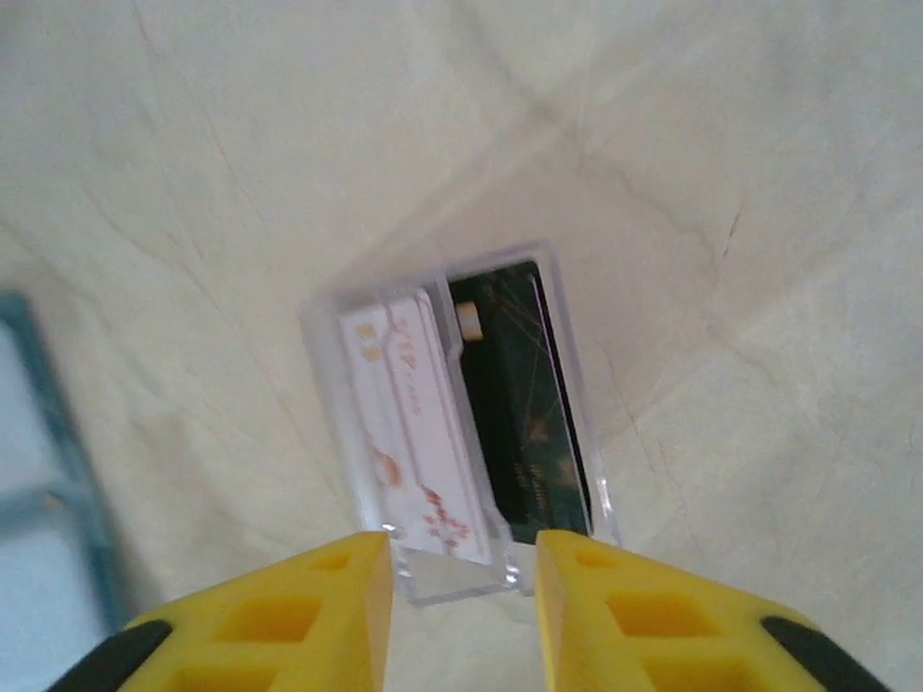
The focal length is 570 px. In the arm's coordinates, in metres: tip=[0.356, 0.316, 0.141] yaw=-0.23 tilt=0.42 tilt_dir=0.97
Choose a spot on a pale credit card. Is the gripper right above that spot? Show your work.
Pale credit card: at (401, 388)
Spot straight below the gripper: (416, 437)
Gap right in the image ≈ -0.004 m
Gap up in the image ≈ 0.016 m
Image right, in the arm's axes = (cos(yaw), sin(yaw)) = (cos(-0.23), sin(-0.23)) = (0.974, -0.228)
Image up, in the arm's axes = (-sin(yaw), cos(yaw)) = (0.228, 0.974)
Move = gap right * image right + gap up * image up = -0.004 * (0.974, -0.228) + 0.016 * (0.228, 0.974) = (0.000, 0.016) m
New position = tip + move = (0.356, 0.316) + (0.000, 0.016) = (0.356, 0.332) m
Length of the move = sqrt(0.000^2 + 0.016^2) = 0.016 m
Lined up (within 0.02 m)? 0.016 < 0.02, so yes
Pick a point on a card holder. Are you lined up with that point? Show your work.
Card holder: at (447, 366)
Spot straight below the gripper: (416, 437)
Gap right in the image ≈ 0.010 m
Gap up in the image ≈ 0.024 m
Image right, in the arm's axes = (cos(yaw), sin(yaw)) = (cos(-0.23), sin(-0.23)) = (0.974, -0.228)
Image up, in the arm's axes = (-sin(yaw), cos(yaw)) = (0.228, 0.974)
Move = gap right * image right + gap up * image up = 0.010 * (0.974, -0.228) + 0.024 * (0.228, 0.974) = (0.015, 0.021) m
New position = tip + move = (0.356, 0.316) + (0.015, 0.021) = (0.371, 0.337) m
Length of the move = sqrt(0.015^2 + 0.021^2) = 0.026 m
Lined up (within 0.02 m)? 0.026 >= 0.02, so no
